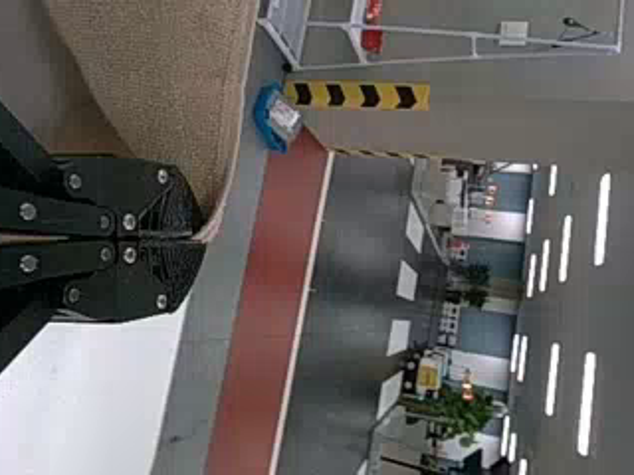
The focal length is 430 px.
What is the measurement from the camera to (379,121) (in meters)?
2.42

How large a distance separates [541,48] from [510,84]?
22.3cm

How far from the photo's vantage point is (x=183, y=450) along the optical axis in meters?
2.03

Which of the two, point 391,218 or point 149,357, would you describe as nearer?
point 149,357

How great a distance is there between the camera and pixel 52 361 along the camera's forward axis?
390mm

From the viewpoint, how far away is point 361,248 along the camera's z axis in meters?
4.43

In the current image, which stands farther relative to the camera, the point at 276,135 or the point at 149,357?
the point at 276,135

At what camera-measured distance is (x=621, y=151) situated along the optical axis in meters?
2.17

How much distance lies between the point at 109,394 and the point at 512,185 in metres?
15.21

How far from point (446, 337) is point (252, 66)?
1338.6cm

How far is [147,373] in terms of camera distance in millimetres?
495

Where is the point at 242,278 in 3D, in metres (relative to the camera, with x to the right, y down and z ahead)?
(-0.388, 0.216, 2.324)

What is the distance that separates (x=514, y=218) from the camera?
13.79 m

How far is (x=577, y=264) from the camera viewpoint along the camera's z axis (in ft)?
22.15

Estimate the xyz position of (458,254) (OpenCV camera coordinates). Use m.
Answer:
(4.802, 0.568, 14.209)

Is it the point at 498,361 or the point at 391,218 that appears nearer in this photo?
the point at 391,218

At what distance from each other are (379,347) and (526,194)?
10413mm
